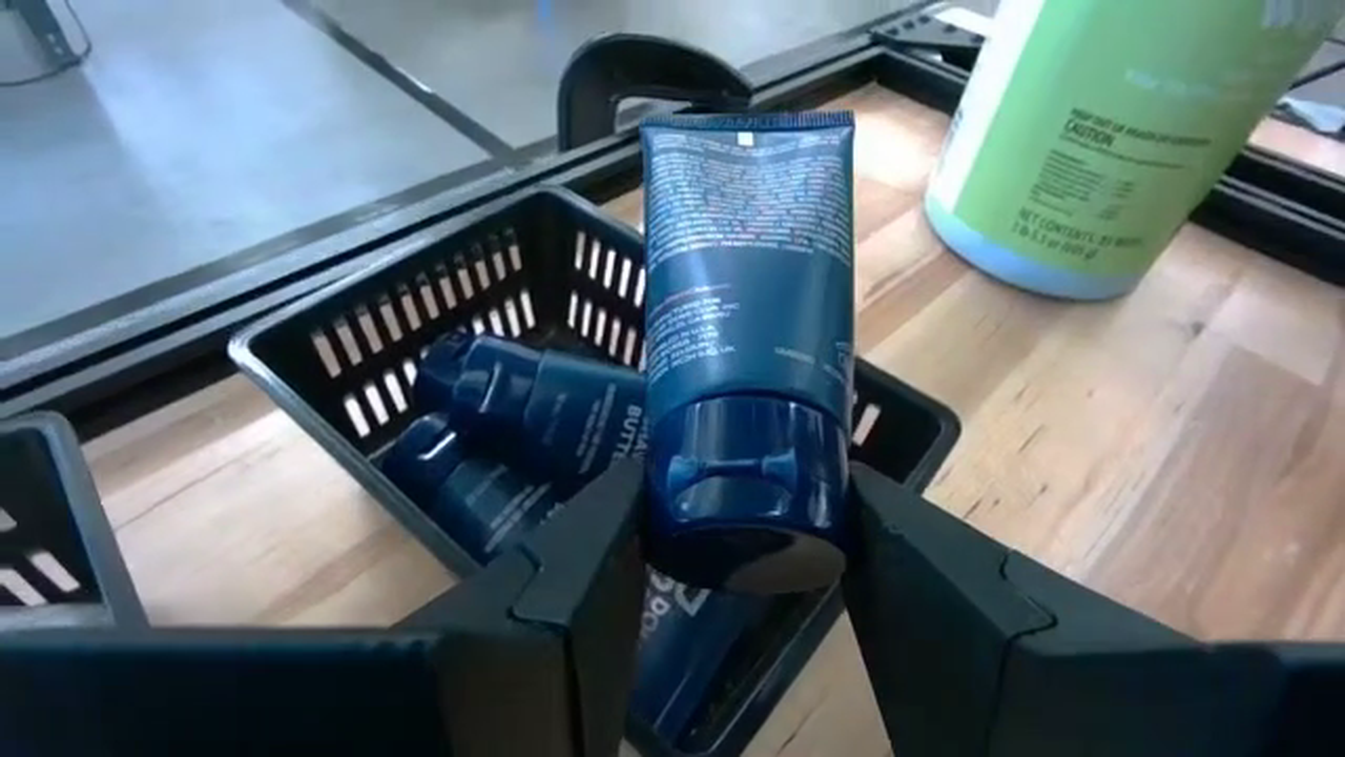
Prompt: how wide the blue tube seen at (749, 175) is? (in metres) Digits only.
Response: 0.030

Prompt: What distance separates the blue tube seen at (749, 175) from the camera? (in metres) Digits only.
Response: 0.105

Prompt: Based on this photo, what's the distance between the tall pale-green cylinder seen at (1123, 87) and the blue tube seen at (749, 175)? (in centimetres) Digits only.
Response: 20.7

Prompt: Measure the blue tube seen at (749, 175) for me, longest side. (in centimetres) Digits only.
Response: 7.3

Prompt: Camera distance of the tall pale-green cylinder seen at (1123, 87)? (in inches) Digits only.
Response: 9.3

